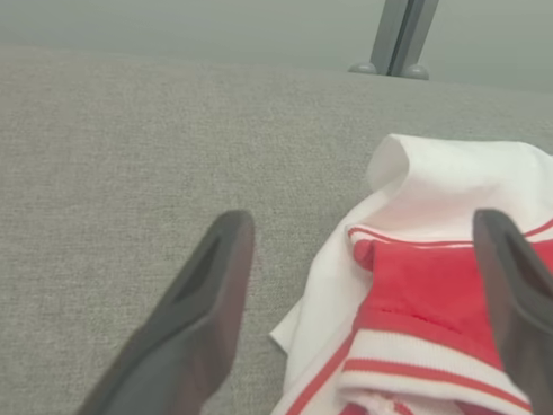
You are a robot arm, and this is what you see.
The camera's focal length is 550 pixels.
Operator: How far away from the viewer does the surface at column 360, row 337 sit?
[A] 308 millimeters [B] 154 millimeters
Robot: B
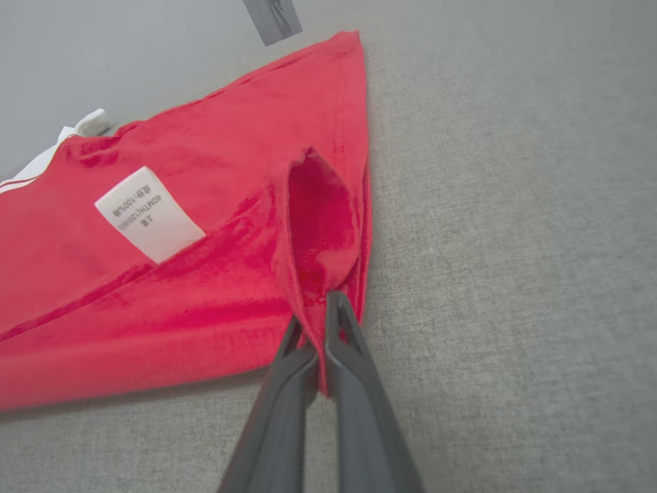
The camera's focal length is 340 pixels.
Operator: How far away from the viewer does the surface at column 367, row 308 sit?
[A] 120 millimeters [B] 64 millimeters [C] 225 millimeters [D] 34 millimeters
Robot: A
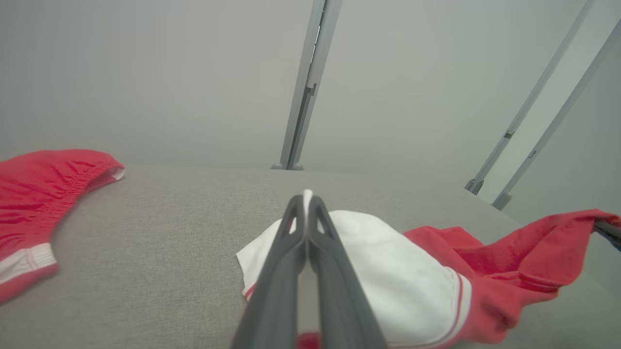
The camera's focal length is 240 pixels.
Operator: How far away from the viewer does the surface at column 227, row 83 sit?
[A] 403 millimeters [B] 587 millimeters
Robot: B
